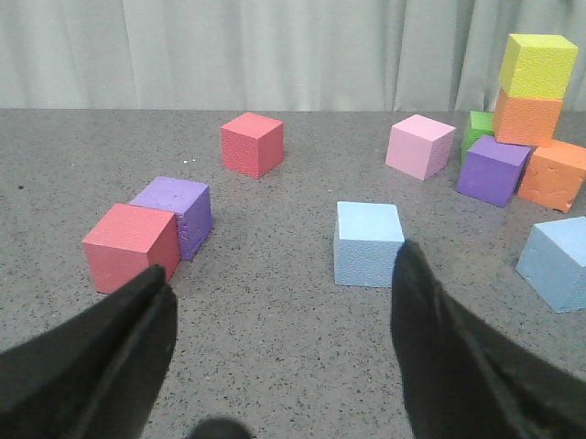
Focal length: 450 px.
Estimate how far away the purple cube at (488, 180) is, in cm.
54.8
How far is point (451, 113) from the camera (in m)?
0.796
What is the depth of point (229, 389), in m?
0.348
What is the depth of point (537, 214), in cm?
54.7
